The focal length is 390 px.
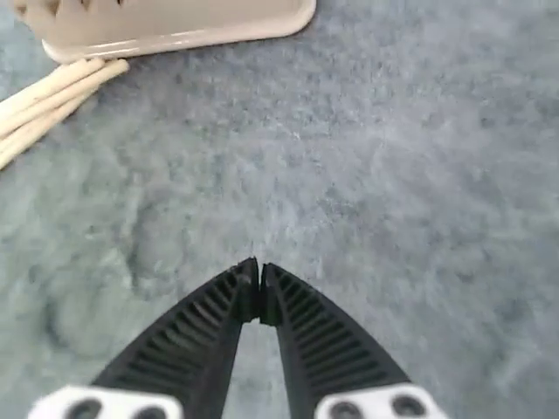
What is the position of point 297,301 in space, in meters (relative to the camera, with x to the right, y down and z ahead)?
(0.003, 0.026, 0.113)

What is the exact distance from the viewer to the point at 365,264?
17.2 cm

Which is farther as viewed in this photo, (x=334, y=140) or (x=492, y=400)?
(x=334, y=140)

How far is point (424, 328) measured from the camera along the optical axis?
0.532ft

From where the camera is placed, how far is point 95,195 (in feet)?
0.643

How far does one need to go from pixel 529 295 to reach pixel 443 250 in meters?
0.037

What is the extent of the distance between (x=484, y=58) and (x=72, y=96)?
0.679 ft

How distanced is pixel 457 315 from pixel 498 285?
0.070ft

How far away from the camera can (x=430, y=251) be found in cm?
16.9

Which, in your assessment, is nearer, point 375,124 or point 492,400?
point 492,400

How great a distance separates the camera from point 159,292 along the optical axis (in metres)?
0.180

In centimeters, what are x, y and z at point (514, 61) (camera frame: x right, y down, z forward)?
(10.5, -6.9, 18.3)

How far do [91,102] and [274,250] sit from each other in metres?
0.127

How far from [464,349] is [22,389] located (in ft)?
0.636

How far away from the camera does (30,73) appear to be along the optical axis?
220 mm

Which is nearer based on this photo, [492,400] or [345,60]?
[492,400]

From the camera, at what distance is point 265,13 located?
0.622ft

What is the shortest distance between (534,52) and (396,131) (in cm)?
7.4

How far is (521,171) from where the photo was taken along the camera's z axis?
0.172m

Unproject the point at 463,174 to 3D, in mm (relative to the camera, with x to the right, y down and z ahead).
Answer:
(78, -16, 175)

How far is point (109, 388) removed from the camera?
0.078 metres
